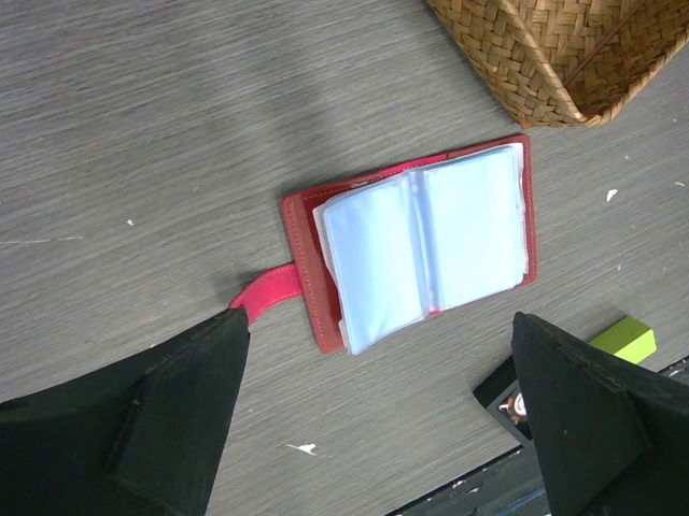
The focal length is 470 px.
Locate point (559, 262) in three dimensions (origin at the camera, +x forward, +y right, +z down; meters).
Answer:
(0.327, 0.157, 0.003)

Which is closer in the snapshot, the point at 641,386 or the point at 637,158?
the point at 641,386

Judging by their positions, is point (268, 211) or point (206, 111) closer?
point (206, 111)

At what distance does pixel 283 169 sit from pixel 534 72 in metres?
0.14

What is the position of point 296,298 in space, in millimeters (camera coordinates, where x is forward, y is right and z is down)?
(285, -28, 24)

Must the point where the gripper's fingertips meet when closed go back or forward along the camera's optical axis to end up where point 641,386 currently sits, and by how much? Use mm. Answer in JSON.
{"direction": "back", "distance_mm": 71}

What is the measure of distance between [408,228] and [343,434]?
16.0cm

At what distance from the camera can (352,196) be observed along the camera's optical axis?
24.8 centimetres

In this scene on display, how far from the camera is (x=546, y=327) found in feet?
0.38

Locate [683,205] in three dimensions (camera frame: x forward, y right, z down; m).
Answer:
(0.338, 0.264, -0.041)

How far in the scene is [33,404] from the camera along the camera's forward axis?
0.252 feet

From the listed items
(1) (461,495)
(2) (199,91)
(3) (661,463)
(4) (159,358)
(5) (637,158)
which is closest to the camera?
(3) (661,463)

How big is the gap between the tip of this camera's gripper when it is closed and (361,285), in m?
0.11

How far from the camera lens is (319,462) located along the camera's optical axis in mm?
334

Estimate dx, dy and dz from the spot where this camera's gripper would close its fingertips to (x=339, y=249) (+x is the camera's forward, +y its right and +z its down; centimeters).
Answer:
(10.0, -1.3, -2.3)

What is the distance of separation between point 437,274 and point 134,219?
0.571 feet

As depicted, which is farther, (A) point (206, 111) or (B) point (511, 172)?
(B) point (511, 172)

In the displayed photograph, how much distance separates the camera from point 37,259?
0.798 ft

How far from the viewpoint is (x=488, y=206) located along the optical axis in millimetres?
282

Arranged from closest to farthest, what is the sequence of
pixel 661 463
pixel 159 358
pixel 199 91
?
1. pixel 661 463
2. pixel 159 358
3. pixel 199 91

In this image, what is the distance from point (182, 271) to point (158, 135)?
0.237 feet

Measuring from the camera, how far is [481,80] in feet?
0.87

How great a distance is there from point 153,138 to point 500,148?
0.630 ft

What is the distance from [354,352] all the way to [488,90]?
0.17 metres

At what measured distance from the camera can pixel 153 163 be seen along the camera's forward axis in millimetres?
240

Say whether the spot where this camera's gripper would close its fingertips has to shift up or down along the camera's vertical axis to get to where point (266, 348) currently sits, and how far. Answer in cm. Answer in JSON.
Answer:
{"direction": "down", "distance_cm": 3.7}

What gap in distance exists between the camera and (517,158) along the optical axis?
277mm
